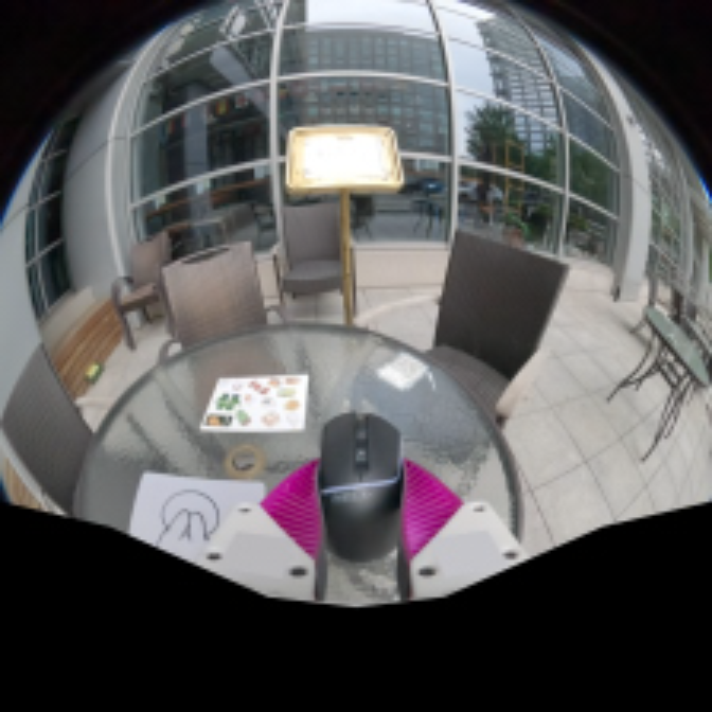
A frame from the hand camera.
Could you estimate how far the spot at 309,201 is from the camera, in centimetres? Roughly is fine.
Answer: Around 250 cm
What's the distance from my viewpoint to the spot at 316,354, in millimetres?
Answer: Around 671 mm
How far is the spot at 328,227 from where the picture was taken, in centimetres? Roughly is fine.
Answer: Around 229 cm
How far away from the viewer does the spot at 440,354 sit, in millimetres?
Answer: Around 1216 mm
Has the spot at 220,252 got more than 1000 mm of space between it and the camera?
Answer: Yes
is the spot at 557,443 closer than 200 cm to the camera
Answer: Yes
